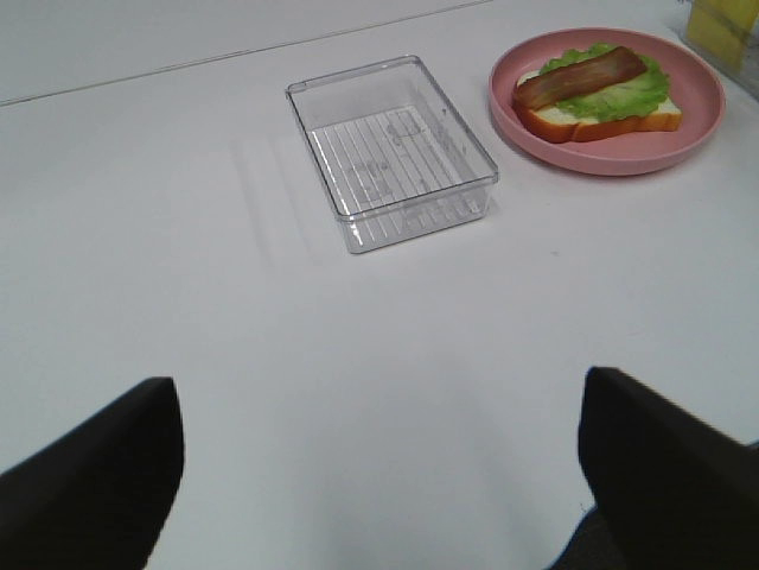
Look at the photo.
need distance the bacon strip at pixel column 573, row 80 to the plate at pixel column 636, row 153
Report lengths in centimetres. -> My estimate is 9.1 cm.
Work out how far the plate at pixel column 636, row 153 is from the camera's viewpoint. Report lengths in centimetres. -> 52.5 cm or so.
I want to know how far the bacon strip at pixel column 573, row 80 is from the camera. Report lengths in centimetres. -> 55.2 cm, roughly.
